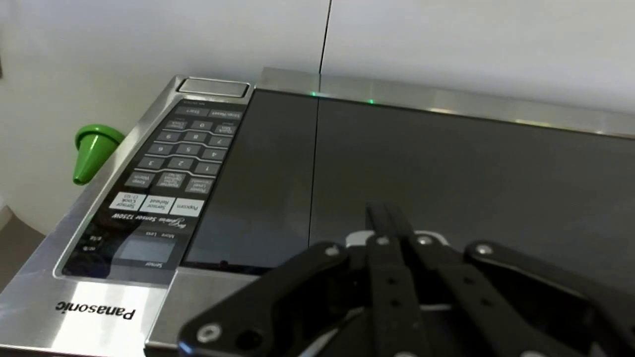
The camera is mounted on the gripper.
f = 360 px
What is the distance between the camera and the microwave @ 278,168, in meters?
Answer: 0.272 meters.
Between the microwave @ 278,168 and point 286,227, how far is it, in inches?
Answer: 2.3 inches.
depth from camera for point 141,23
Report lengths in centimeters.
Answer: 36.4 centimeters.
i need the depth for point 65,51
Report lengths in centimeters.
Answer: 39.2 centimeters.
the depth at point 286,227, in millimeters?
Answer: 230 millimeters.
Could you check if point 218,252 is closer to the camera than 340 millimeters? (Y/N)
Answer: Y.
